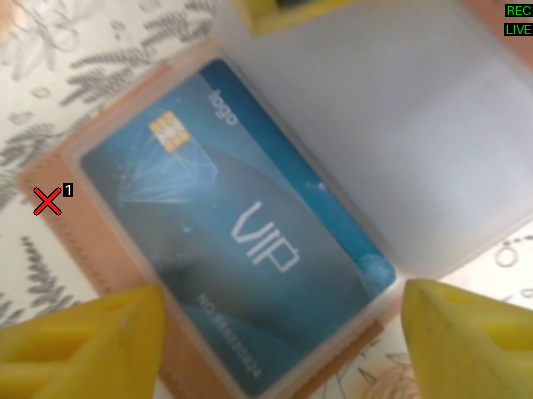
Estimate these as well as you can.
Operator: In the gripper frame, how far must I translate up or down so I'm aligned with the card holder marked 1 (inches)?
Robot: Up: 0.4 inches.
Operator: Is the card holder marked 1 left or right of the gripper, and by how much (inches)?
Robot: Left: 2.8 inches.
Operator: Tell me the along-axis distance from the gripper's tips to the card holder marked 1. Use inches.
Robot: 1.2 inches.
